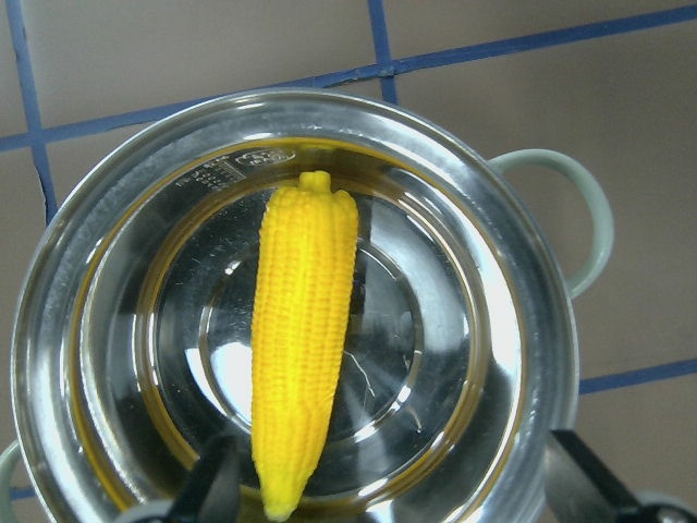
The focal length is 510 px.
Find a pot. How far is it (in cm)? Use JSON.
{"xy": [132, 354], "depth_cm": 27.0}
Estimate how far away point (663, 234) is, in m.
0.346
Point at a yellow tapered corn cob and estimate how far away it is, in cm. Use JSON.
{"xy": [308, 233], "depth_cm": 24.3}
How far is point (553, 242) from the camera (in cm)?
34.6
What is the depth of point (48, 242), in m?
0.211
